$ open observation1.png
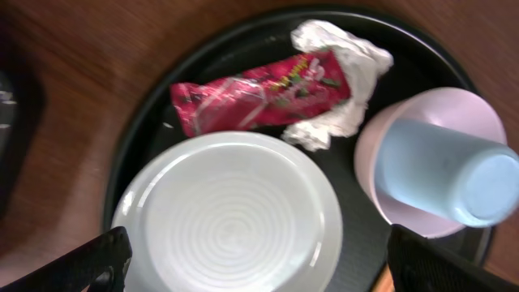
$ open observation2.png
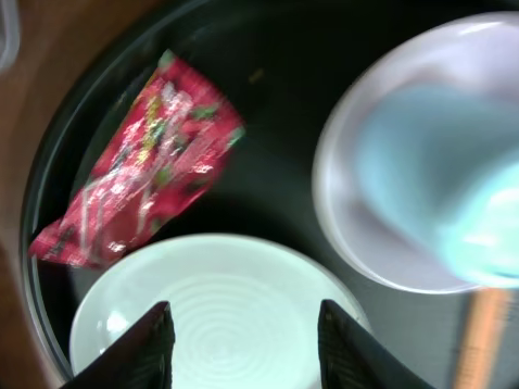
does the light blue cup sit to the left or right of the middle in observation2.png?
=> right
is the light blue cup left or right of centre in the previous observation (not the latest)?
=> right
